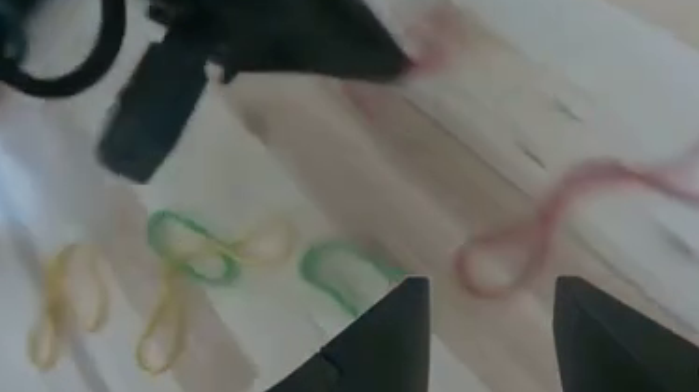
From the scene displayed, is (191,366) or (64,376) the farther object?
(64,376)

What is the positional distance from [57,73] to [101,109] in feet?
0.236

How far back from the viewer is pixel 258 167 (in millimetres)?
375

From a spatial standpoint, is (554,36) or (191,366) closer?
(554,36)

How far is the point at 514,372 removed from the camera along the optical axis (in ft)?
0.858

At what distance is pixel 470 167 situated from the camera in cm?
29.8

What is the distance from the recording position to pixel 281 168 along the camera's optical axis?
366mm

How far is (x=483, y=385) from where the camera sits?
268mm

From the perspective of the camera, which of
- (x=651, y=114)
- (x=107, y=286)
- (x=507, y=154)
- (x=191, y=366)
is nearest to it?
(x=651, y=114)

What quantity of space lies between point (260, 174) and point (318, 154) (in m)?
0.042

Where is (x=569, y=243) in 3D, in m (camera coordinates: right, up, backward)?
(0.099, -0.022, -0.261)

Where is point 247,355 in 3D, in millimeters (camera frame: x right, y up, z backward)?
(-55, -88, -346)

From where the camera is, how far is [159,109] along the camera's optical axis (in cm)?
20.0

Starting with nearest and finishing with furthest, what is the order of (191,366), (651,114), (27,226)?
(651,114) < (191,366) < (27,226)

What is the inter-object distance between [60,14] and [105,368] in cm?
30.4

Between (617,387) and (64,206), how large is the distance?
1.514 feet

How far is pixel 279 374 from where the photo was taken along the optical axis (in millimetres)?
331

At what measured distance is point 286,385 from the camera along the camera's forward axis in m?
0.068

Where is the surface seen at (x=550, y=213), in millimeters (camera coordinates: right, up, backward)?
(93, -8, -269)

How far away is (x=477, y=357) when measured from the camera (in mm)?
273

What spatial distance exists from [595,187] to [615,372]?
20.4 centimetres

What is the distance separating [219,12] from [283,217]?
0.152 metres

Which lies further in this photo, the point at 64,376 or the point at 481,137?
the point at 64,376
